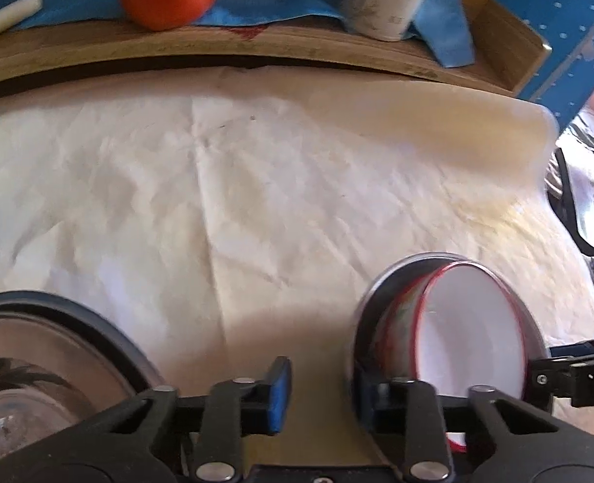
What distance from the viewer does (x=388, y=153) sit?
11.66 inches

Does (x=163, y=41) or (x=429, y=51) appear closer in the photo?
(x=163, y=41)

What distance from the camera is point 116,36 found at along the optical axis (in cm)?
19.9

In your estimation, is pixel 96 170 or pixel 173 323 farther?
pixel 96 170

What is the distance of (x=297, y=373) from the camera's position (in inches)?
7.00

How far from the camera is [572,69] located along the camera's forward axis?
351mm

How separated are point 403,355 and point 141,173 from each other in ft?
0.627

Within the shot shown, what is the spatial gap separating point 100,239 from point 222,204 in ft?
0.256

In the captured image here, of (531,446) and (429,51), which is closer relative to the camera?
(531,446)

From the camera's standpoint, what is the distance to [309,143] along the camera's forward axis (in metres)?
0.276

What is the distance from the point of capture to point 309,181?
25.4cm

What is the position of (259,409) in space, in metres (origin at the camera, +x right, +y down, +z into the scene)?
(-0.011, 0.045, 0.090)

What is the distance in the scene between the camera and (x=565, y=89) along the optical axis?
1.241 ft

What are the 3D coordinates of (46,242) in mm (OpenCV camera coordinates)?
(-147, -4, 178)

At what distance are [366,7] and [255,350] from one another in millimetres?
272

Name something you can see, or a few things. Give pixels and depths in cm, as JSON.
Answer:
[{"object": "wooden ledge", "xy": [221, 47], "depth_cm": 22.6}, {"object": "cream cloth", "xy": [231, 186], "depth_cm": 23.5}, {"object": "steel bowl", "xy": [370, 313], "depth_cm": 14.1}]

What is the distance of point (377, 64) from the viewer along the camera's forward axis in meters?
0.270

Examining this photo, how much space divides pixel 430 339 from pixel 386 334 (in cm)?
3.7
